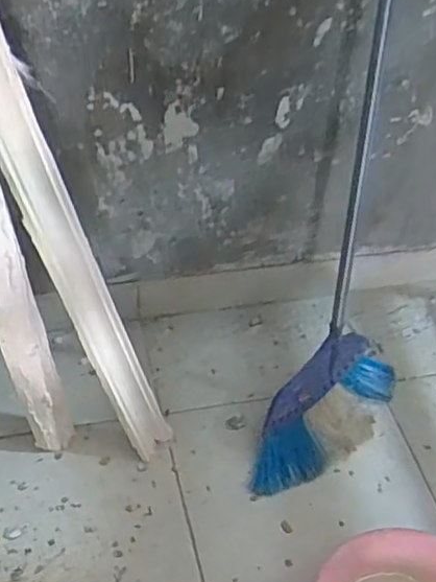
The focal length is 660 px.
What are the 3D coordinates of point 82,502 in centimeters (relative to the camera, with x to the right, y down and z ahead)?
(-21.5, 33.4, 99.1)

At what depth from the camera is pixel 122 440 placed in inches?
42.83

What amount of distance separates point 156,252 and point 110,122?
0.246 meters

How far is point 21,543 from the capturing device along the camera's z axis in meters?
0.928

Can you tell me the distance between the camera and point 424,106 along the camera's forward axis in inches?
44.53

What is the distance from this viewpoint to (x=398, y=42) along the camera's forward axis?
1076 millimetres

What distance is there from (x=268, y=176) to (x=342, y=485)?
1.689ft

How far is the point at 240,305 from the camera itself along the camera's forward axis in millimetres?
1331

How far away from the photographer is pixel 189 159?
1097 millimetres

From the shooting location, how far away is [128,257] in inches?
46.20

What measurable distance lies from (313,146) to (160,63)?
0.939ft

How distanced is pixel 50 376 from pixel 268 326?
47.2cm

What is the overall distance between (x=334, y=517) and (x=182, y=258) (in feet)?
1.720

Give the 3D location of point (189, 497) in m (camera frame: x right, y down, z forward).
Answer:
(-0.045, 0.331, 1.014)

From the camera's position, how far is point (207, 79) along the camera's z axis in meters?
1.018

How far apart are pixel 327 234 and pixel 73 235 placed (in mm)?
517

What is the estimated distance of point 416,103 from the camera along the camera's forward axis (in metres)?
1.125

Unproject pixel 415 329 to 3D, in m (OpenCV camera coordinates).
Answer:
(0.383, 0.087, 1.342)
